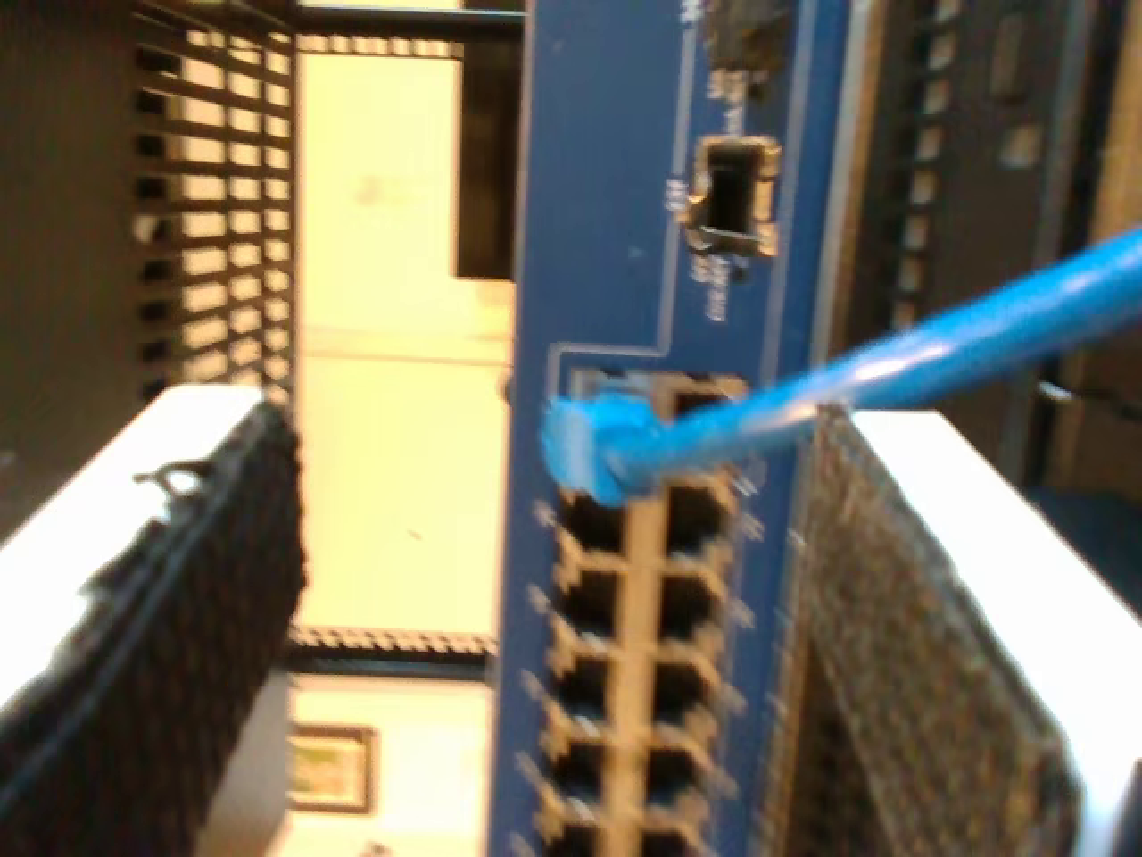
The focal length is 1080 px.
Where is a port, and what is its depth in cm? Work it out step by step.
Position in the image: (727, 218)
Endpoints: (729, 252), (733, 137)
Apparent span = √((733 − 729)² + (252 − 137)²) = 115 px
Actual span ≈ 1.5 cm
Distance = focal length × actual span / apparent span = 1080 × 1.5 / 115 = 14.1 cm
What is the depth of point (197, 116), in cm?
40.6
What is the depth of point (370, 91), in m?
2.244
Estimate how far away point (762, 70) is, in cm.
14.7
